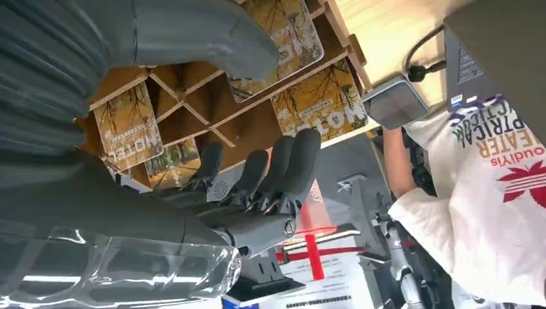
The surface at [281, 28] is how far from the camera? (in mm) Return JSON.
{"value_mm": 144}
how far away is the surface at [411, 288] from the camera in this shot
(in mm) Return JSON.
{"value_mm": 1573}
Is it the surface at [371, 50] or the surface at [422, 110] that's closer to the camera? Return JSON.
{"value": "surface at [371, 50]"}
